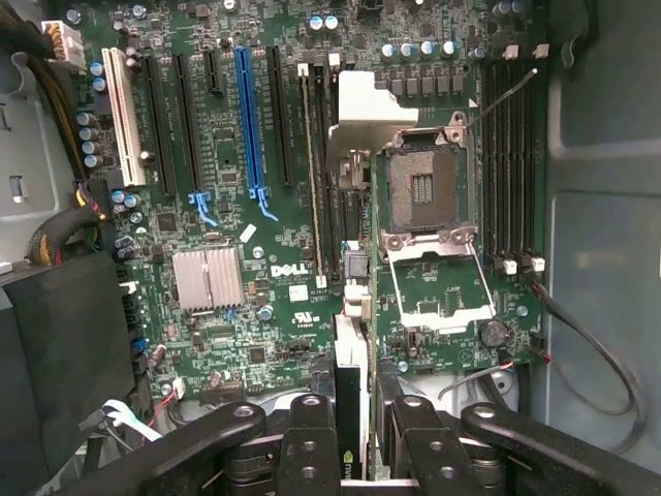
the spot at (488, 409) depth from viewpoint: 3.9in
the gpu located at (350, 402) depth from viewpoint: 4.7in
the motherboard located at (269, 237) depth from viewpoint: 11.5in
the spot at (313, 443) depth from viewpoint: 3.3in
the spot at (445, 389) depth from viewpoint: 11.7in
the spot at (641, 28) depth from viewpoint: 8.2in
